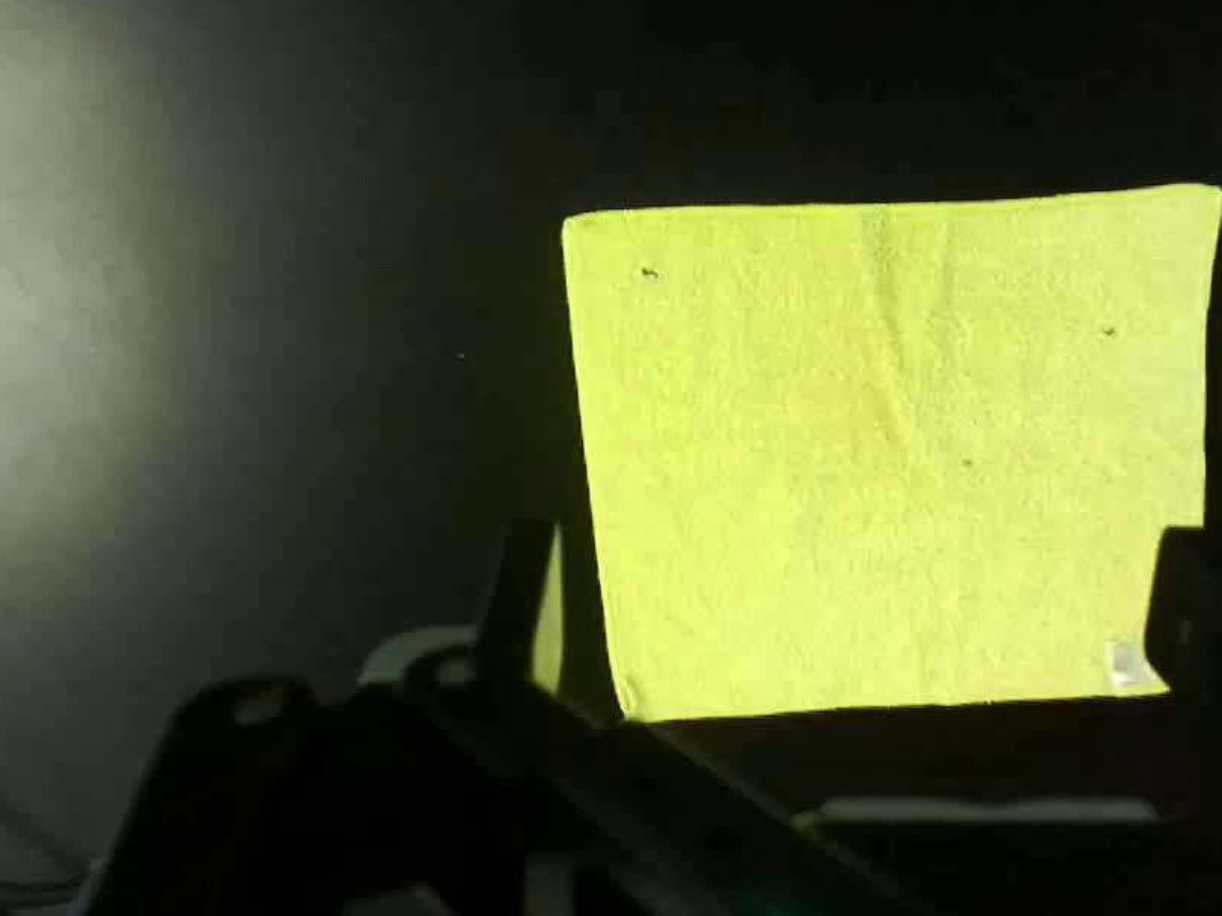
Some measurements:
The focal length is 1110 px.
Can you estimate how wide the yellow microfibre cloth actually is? 36.1 cm
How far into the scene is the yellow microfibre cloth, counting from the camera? 63.6 cm
